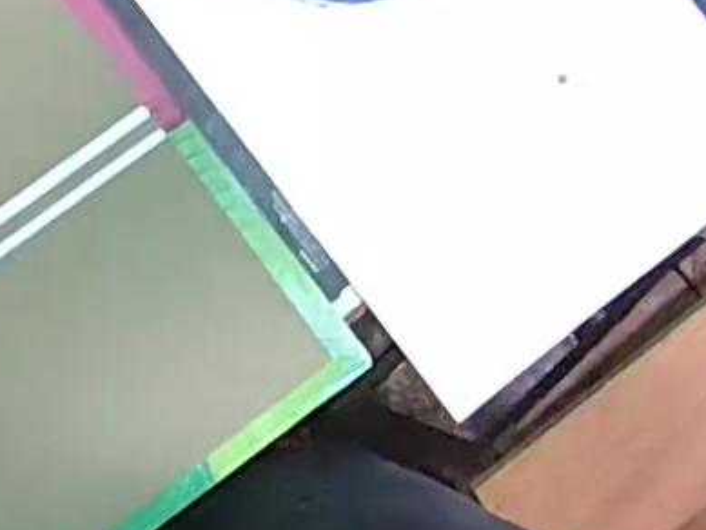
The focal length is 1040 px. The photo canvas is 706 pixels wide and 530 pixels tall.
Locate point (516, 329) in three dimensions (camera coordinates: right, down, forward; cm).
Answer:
(11.6, 4.5, 76.4)

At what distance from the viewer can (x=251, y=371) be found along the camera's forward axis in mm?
826

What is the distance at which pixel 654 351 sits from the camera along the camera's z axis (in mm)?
923

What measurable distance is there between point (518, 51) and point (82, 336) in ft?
1.321

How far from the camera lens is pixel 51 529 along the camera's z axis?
0.809 m

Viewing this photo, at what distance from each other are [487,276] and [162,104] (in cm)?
29.8

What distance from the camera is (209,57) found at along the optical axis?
0.767m

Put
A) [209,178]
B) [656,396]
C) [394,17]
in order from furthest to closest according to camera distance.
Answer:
[656,396] → [394,17] → [209,178]

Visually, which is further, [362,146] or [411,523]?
[362,146]

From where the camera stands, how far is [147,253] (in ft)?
2.685

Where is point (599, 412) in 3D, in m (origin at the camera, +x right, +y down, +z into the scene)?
(0.209, 0.125, 0.920)

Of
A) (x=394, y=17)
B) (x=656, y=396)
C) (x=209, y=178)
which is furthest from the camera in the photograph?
(x=656, y=396)

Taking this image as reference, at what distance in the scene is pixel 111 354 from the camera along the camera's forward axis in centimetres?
82.2

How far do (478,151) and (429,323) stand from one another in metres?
0.132

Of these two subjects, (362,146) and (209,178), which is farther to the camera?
(362,146)

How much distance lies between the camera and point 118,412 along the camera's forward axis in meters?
0.823

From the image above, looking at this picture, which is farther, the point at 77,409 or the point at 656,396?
the point at 656,396

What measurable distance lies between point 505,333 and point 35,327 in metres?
0.364

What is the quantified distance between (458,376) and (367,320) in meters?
0.080

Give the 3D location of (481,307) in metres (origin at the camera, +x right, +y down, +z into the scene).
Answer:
(0.092, 0.030, 0.775)

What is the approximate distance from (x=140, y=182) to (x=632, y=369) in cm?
45.1

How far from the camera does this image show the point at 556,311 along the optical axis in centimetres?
76.1

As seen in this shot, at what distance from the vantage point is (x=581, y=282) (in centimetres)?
75.7
